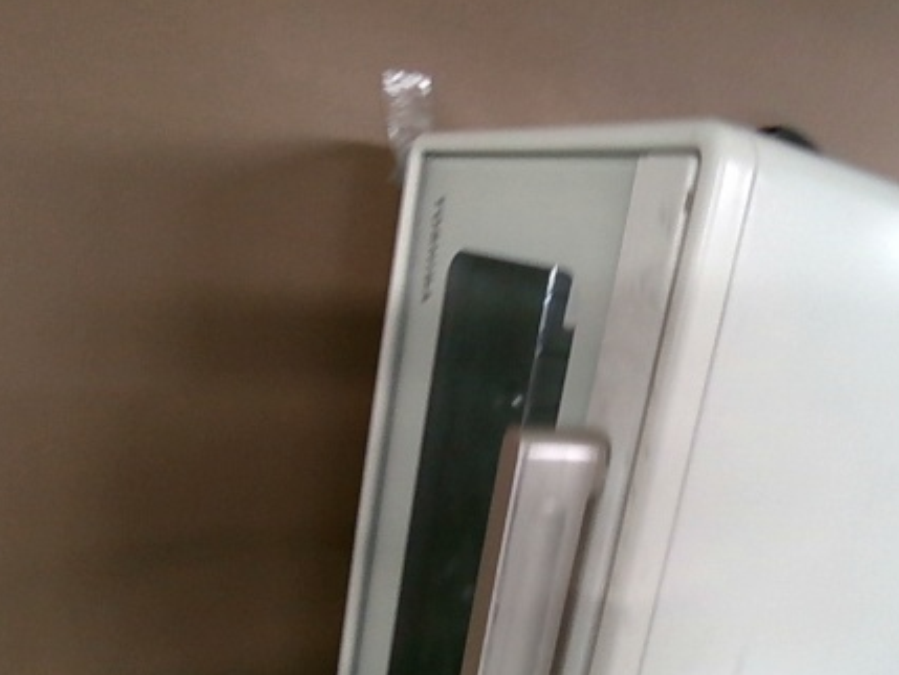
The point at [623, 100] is 0 centimetres above the table.
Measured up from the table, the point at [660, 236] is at 19 centimetres.
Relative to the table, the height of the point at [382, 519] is 5 centimetres.
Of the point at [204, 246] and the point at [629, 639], the point at [204, 246] is lower.
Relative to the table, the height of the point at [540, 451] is 19 centimetres.
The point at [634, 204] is 18 centimetres above the table.
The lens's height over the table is 35 centimetres.
